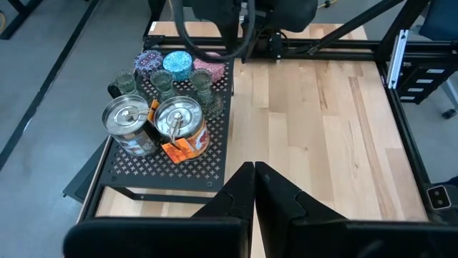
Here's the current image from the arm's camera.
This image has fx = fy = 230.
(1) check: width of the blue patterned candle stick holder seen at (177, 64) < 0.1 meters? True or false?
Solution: true
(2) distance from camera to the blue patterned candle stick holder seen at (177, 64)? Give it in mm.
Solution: 488 millimeters, roughly.
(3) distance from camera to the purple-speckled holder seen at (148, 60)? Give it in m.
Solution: It's roughly 0.492 meters from the lens.
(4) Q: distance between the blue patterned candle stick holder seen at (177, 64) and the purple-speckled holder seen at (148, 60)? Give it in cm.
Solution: I'd say 6.3 centimeters.
